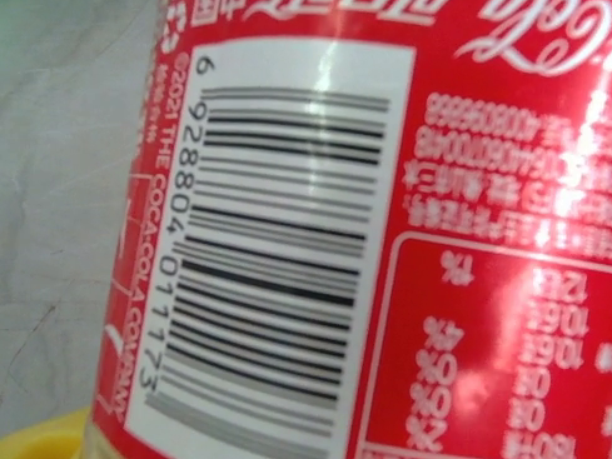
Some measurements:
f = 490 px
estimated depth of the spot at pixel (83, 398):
7.4 inches
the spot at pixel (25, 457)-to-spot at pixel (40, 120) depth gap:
6.1 inches
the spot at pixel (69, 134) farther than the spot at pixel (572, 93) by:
6.9 inches
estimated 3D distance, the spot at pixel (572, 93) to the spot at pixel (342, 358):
1.4 inches
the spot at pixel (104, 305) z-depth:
7.9 inches
